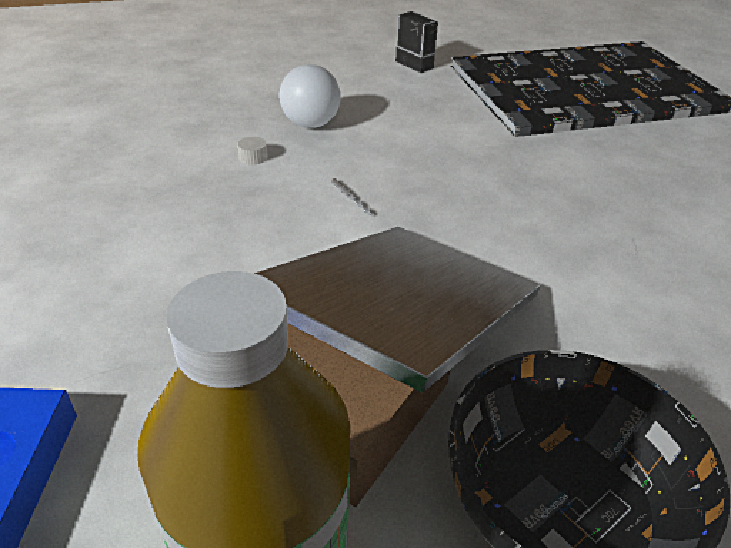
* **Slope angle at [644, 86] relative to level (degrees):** 0
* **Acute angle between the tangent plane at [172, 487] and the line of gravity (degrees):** 29
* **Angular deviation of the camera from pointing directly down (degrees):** 50
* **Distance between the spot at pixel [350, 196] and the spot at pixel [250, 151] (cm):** 9.9
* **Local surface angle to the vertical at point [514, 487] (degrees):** 90
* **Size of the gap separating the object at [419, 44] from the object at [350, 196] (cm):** 24.1
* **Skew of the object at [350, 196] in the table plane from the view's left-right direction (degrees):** 56
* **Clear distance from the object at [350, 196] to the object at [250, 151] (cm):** 6.7
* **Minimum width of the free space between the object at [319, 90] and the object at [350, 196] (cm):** 7.9
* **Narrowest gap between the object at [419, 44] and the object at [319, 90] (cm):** 14.0
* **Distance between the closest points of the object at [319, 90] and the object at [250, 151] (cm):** 4.0
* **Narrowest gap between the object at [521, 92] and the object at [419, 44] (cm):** 2.1
